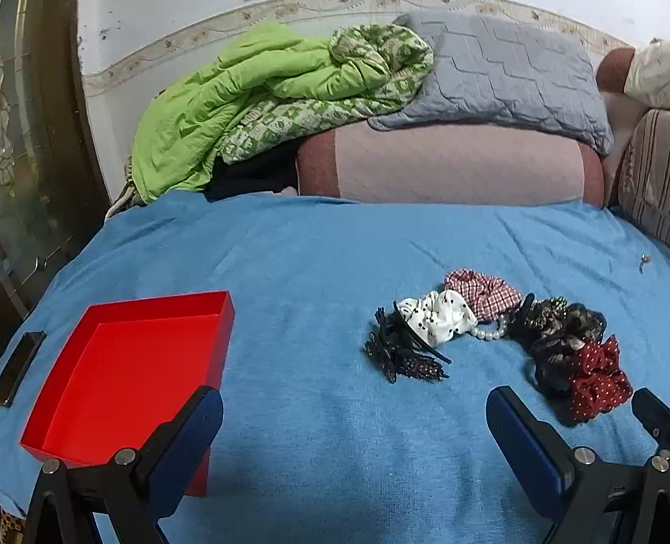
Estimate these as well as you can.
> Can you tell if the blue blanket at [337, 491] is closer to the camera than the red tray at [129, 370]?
yes
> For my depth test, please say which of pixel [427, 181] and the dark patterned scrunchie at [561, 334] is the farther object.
Pixel [427, 181], it's more distant.
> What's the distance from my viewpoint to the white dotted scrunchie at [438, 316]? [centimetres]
Approximately 29 centimetres.
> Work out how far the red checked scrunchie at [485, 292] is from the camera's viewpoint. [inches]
Approximately 13 inches.
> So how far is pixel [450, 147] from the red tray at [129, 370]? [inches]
About 28 inches, straight-line.
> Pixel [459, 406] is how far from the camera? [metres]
Estimated at 0.24 metres.
